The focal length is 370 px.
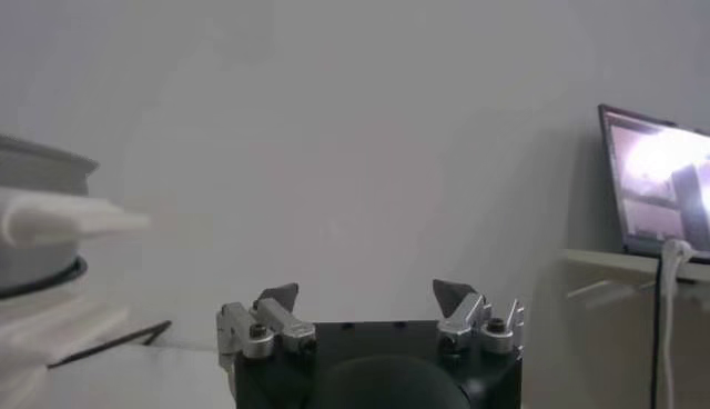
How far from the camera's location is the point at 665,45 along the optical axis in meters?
0.703

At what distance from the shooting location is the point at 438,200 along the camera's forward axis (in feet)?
1.918

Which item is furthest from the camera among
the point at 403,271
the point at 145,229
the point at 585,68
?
the point at 585,68

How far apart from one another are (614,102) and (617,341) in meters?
0.425

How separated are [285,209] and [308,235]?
5.1 centimetres

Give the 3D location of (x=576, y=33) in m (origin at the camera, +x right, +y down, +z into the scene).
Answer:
(0.397, -0.321, 0.656)

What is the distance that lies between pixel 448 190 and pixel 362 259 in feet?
0.585

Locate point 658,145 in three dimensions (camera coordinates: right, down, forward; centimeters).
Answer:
(53.5, -11.7, 64.3)

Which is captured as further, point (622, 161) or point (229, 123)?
point (622, 161)

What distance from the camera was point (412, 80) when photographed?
1.910 ft

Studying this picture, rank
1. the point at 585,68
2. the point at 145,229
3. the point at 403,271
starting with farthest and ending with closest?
the point at 585,68 > the point at 403,271 > the point at 145,229

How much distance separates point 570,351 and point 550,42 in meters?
0.538

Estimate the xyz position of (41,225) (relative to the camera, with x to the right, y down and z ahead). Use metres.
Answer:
(-0.135, 0.006, 0.154)

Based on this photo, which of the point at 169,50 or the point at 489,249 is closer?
the point at 169,50

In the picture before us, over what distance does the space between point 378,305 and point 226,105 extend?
1.211 feet

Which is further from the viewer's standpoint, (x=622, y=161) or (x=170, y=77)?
(x=622, y=161)

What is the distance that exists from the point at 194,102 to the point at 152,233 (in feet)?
0.628

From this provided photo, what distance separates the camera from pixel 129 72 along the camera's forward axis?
495 mm

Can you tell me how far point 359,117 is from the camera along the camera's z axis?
0.562 meters

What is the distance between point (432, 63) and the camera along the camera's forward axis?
0.590 meters

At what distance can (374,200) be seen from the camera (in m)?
0.562

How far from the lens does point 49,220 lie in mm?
155

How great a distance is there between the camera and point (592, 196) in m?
0.649
